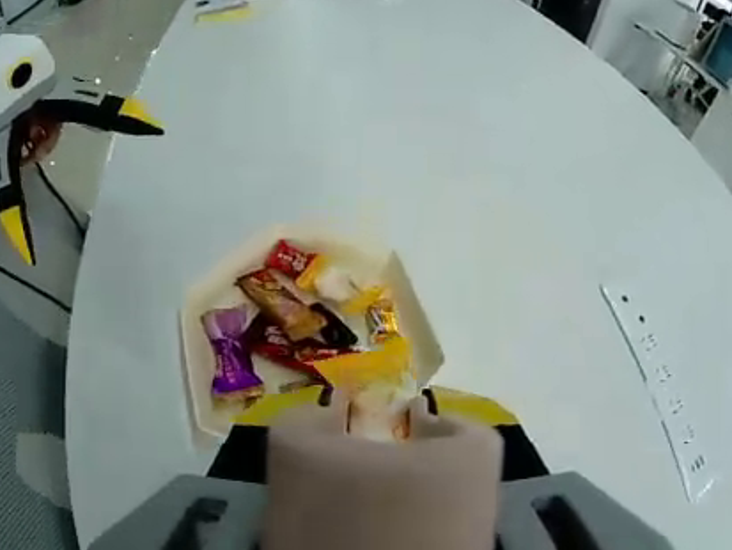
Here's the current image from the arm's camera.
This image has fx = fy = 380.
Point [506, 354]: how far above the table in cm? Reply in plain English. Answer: Measured up from the table, point [506, 354] is at 0 cm.
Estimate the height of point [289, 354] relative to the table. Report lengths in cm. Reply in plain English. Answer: Point [289, 354] is 2 cm above the table.
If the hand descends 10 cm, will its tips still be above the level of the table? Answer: Yes.
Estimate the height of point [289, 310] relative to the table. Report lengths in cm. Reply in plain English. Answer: Measured up from the table, point [289, 310] is at 3 cm.
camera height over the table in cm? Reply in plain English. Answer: The camera is 31 cm above the table.
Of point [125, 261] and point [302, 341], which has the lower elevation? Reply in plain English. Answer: Of point [125, 261] and point [302, 341], point [125, 261] is lower.
